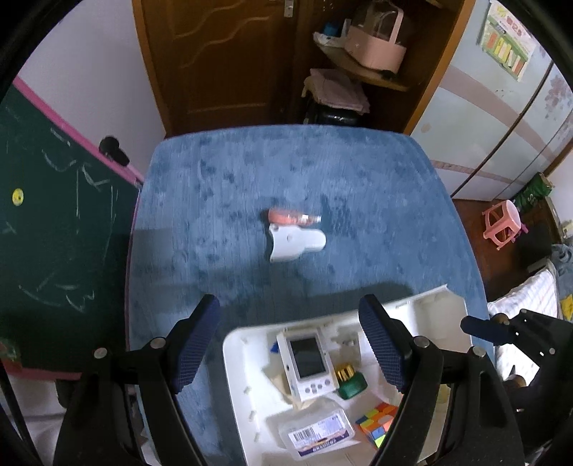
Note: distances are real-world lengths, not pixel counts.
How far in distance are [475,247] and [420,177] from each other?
1.314 m

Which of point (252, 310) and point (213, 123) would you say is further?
point (213, 123)

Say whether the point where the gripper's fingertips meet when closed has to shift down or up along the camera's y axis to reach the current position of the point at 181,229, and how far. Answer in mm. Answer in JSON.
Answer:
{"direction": "up", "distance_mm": 51}

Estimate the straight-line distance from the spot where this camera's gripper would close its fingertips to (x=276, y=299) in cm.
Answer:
17.2

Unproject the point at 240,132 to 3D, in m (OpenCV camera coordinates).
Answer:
(-0.100, -0.228, 0.426)

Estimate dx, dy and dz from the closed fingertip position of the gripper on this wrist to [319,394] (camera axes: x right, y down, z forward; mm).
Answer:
(37, 142, 73)

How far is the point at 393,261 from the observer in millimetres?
333

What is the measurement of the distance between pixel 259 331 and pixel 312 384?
9.5cm

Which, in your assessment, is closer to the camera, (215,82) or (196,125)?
(215,82)

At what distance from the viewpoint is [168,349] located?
2.68 inches

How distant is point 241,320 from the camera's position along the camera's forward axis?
0.917 ft

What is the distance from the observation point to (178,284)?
0.953 feet

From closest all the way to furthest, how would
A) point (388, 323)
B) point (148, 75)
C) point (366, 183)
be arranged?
point (388, 323) → point (366, 183) → point (148, 75)

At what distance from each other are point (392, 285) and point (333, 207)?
163mm

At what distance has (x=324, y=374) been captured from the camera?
0.732 ft

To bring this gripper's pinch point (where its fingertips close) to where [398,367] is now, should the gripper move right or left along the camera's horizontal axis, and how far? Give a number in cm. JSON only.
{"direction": "right", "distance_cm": 4.2}

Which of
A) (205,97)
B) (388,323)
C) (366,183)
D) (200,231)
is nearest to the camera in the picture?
(388,323)

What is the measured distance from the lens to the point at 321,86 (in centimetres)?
87.3

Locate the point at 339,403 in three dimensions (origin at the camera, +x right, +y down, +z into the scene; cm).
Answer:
(7.3, 22.7, 23.7)

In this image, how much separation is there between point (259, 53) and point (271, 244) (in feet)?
3.803

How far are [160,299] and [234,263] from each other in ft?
0.417

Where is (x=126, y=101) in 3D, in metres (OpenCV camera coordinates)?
(-0.766, -0.656, 0.679)

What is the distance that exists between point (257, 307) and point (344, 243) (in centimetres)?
16.5

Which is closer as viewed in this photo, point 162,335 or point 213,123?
point 162,335

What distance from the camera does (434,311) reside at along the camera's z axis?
0.276 m

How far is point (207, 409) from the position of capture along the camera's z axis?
220mm

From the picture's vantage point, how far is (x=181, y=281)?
29.2cm
